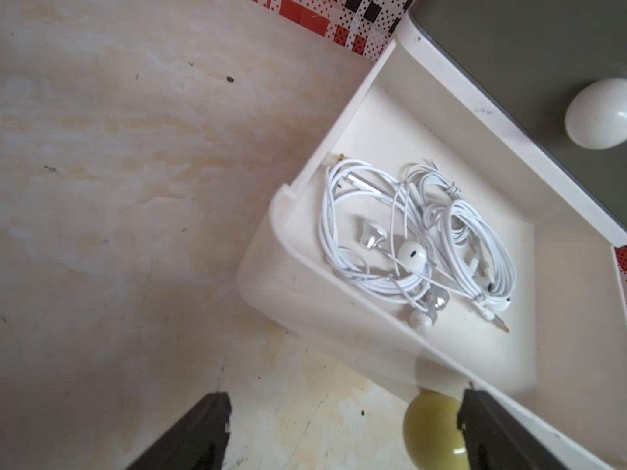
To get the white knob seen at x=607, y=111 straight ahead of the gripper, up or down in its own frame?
Up.

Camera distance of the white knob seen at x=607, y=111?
About 129 millimeters.

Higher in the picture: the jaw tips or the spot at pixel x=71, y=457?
The jaw tips.

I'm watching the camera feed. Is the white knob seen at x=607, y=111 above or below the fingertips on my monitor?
Above.

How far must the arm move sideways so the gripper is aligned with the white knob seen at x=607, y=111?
Right: 115 millimeters.

